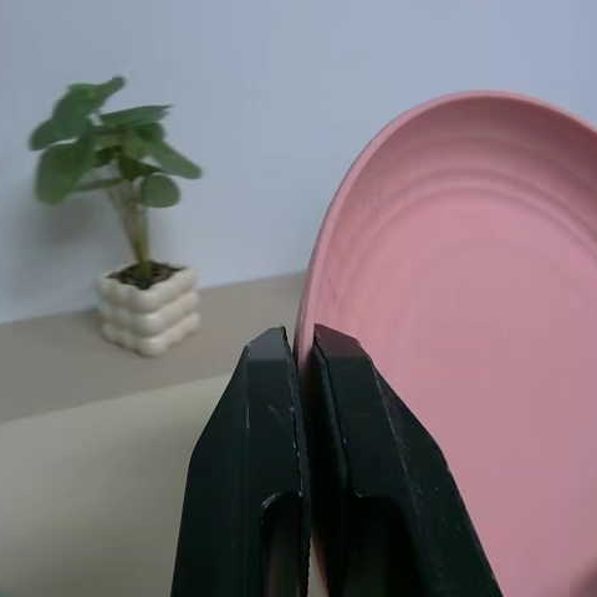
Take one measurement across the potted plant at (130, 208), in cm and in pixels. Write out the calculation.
Real size ≈ 27.7 cm
Endpoints: (71, 85), (190, 333)
Apparent size = √((190 - 71)² + (333 - 85)²) = 275 px
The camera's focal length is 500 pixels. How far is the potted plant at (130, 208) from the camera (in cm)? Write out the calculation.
Depth = focal length × real size / apparent size = 500 × 27.7 / 275 = 50.4 cm
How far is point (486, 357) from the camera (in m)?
0.14
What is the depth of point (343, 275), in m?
0.12
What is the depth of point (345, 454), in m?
0.06
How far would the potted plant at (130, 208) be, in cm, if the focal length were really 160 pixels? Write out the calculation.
Depth = focal length × real size / apparent size = 160 × 27.7 / 275 = 16.1 cm
